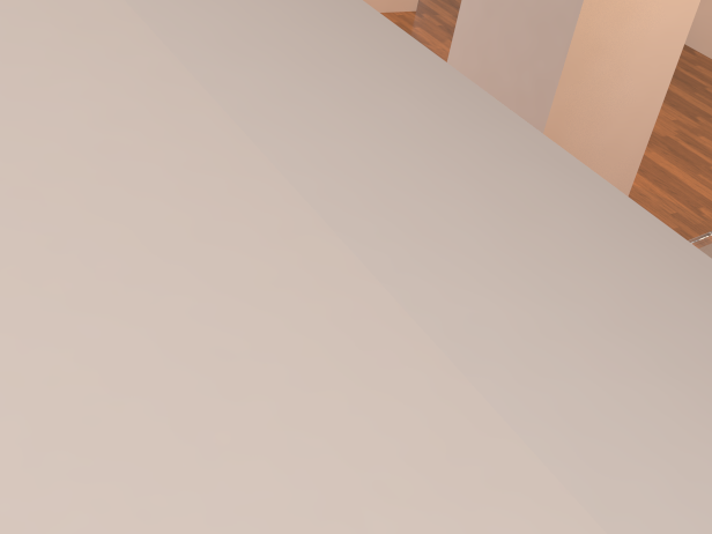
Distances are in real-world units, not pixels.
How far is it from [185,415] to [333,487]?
0.11 ft

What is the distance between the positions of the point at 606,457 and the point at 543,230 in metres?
0.09

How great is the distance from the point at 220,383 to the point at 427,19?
21.0 feet

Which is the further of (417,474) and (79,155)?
(79,155)

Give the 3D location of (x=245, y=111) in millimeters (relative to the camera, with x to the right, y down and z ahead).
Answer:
(-37, -51, 337)

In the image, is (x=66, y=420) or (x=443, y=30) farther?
(x=443, y=30)

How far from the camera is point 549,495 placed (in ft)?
0.70

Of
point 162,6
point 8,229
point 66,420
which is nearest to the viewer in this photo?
point 66,420

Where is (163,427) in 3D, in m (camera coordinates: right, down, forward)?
(-0.04, 0.03, 0.21)

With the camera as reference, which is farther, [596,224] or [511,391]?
[596,224]

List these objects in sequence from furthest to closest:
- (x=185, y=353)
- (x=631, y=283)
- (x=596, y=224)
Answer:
(x=596, y=224) → (x=631, y=283) → (x=185, y=353)

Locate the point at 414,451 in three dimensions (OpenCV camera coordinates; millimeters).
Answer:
(12, 39, 216)

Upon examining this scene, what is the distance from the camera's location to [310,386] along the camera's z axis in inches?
8.9

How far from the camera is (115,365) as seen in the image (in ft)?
0.73

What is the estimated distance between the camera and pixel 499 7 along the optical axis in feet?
14.0

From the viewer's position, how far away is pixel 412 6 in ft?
21.2

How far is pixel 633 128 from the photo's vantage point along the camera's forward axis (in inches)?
175

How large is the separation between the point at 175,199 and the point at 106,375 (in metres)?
0.08

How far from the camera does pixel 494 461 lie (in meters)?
0.22

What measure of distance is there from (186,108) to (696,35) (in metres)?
6.93

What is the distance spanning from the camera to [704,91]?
20.1ft

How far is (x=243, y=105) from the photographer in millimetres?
341
